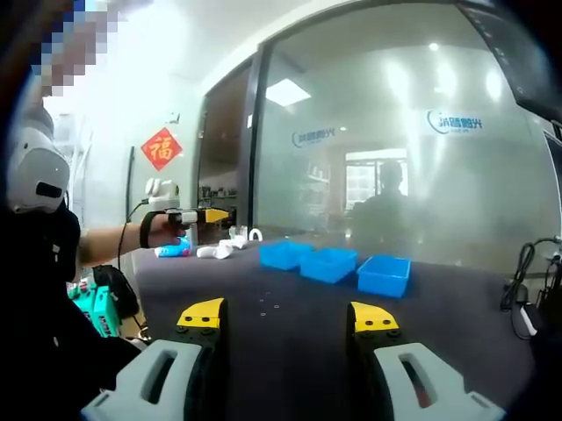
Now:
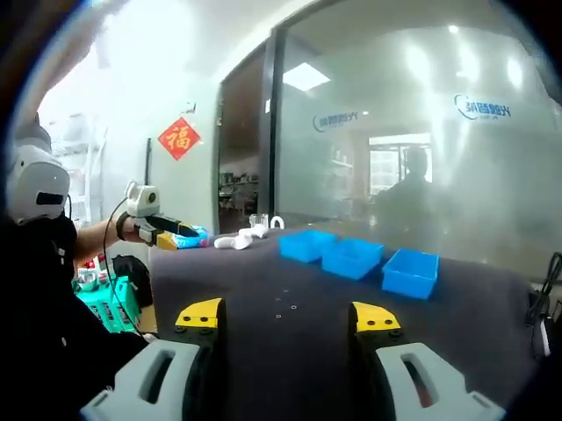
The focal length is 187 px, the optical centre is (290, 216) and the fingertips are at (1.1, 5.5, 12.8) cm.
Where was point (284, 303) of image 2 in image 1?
[267, 304]
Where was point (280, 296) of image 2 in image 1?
[263, 298]
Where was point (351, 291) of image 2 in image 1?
[329, 293]
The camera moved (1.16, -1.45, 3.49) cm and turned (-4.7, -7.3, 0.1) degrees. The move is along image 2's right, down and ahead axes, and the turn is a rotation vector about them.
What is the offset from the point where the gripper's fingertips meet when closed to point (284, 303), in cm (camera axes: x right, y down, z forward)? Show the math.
In image 1: (267, 304)
Lens distortion: too large to triangulate
Estimated depth: about 31.2 cm
Right of the camera: about -1.2 cm
Down from the camera: about 15.9 cm
From the fingertips = (right, down, depth) - fingertips = (-1.2, 15.9, 31.2) - (1.1, 5.5, 12.8) = (-2.3, 10.4, 18.4) cm
Is that point where the fingertips would close? no
